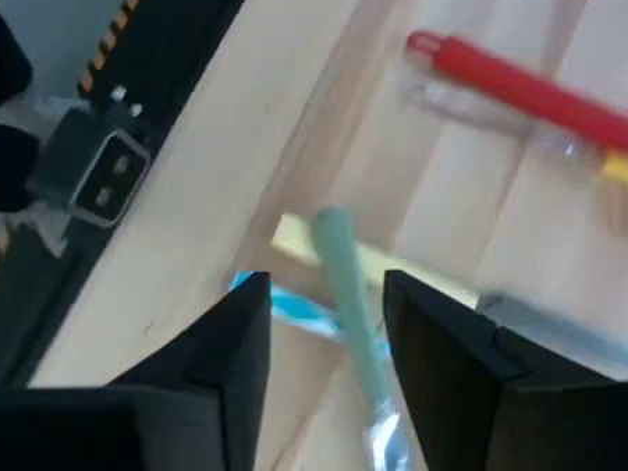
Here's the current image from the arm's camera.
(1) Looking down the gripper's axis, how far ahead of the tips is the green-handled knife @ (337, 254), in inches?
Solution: 4.3
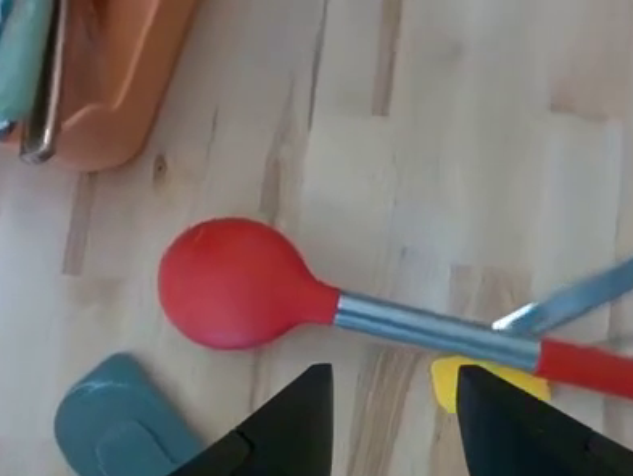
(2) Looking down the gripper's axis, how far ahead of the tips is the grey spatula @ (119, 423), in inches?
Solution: 5.6
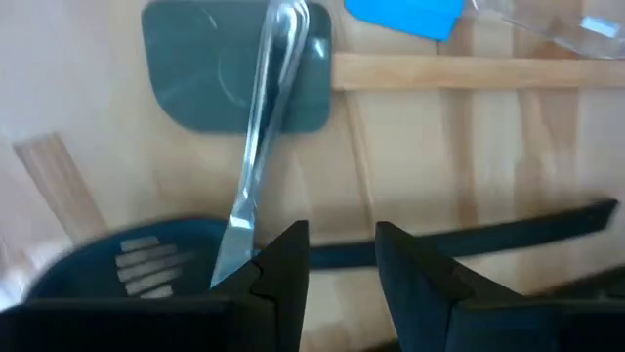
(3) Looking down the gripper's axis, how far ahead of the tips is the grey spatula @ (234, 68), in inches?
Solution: 2.5
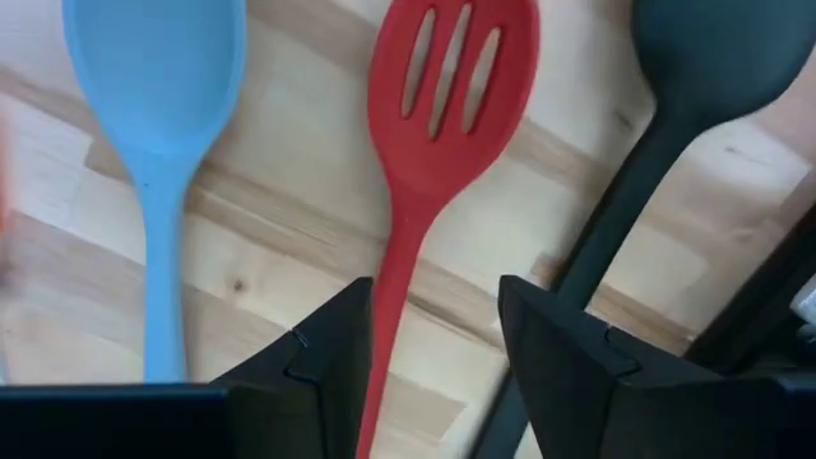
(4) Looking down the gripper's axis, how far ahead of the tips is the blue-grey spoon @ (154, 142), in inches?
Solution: 2.0
